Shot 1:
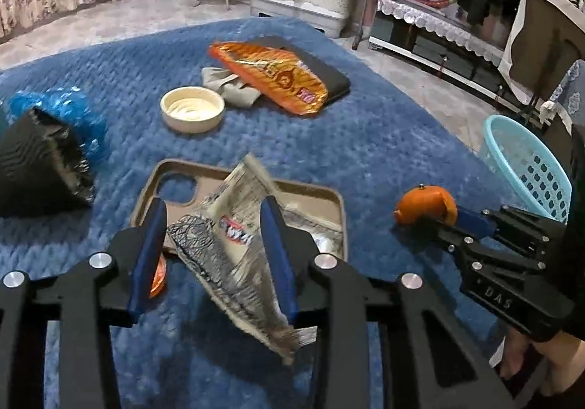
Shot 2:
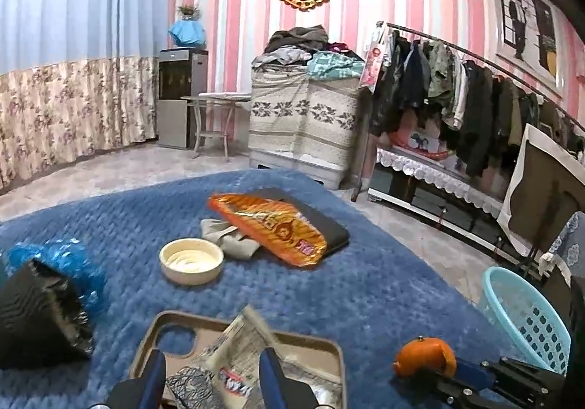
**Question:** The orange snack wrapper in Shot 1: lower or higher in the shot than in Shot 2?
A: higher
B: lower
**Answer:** A

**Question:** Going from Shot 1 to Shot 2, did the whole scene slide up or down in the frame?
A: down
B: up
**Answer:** A

